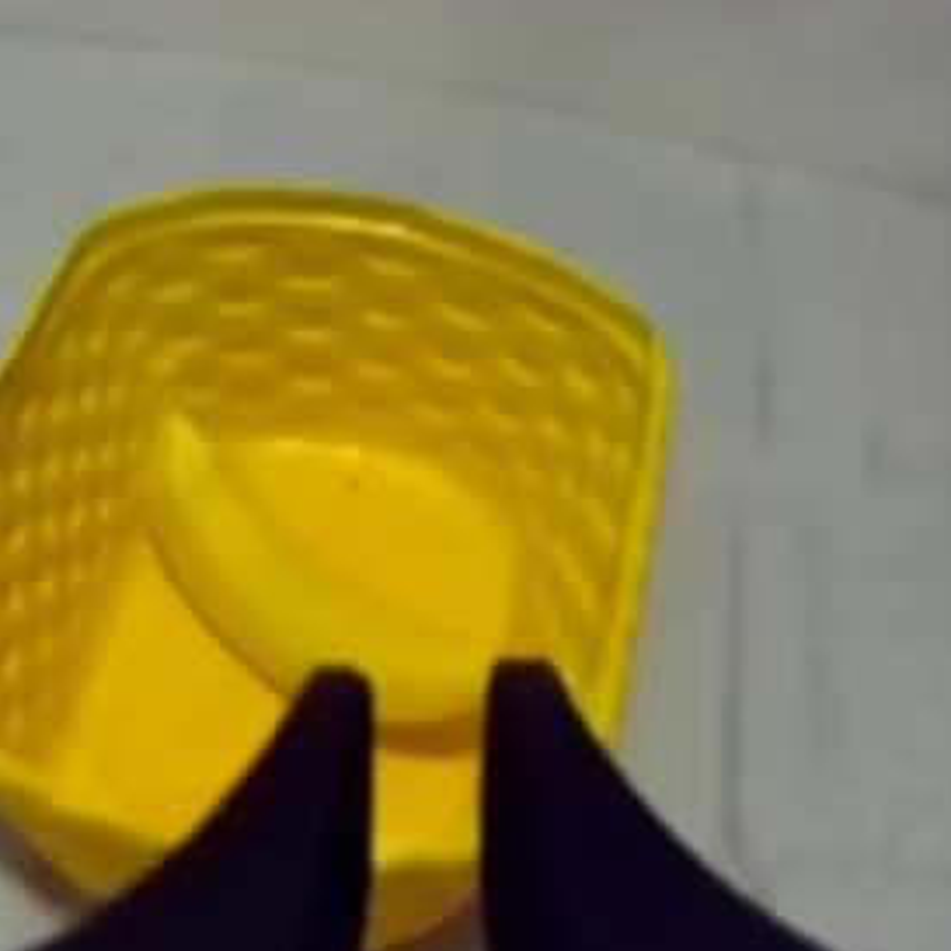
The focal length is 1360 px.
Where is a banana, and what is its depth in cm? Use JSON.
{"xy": [283, 607], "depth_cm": 39.8}
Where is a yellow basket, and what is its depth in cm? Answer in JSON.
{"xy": [315, 318], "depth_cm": 44.1}
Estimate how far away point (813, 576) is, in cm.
46.9
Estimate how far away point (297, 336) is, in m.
0.446
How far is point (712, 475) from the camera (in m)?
0.494
